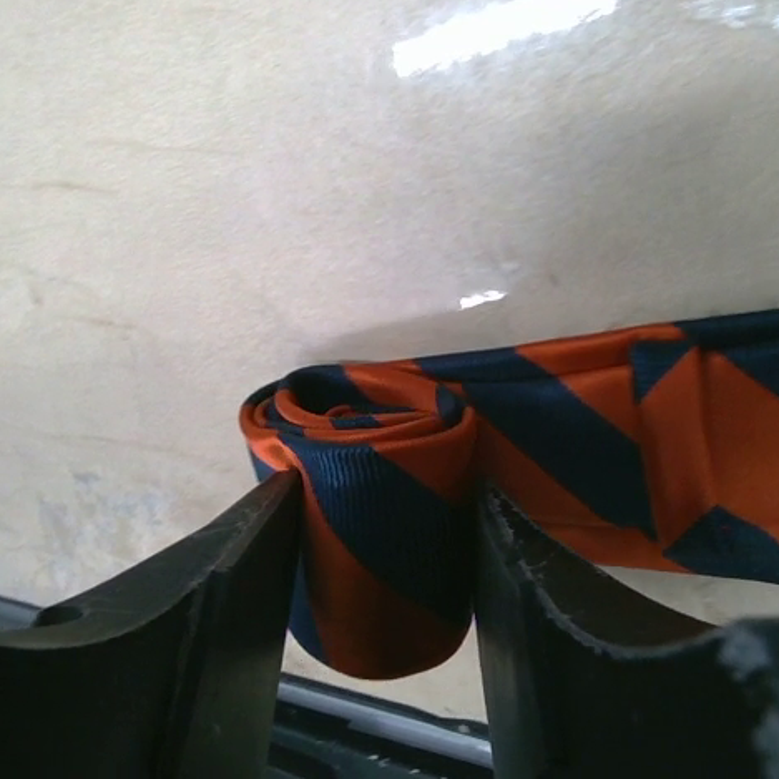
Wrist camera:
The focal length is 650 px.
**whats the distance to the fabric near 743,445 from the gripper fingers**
7.5 cm

